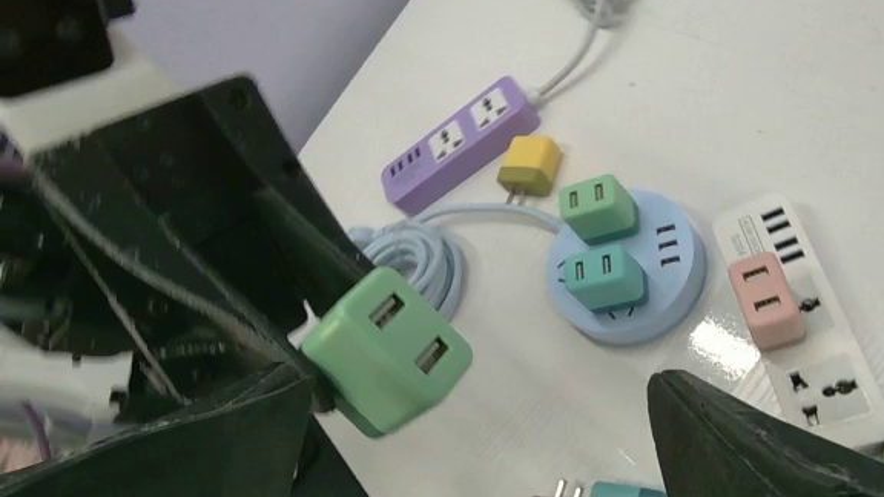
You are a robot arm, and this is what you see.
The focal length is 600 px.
(1) If I'm facing the camera, should I look to my left or right of the white power strip to find the green plug at [599, 207]?
a. right
b. left
Solution: a. right
(2) With x increasing rightward in the image, would sorting the list [the green plug at [599, 207], the white power strip] by descending x leave it unchanged?
a. no
b. yes
Solution: a. no
(3) Which side of the pink plug at [775, 322] is its far side from the gripper, right or left, as the camera sees it?
a. left
b. right
Solution: b. right
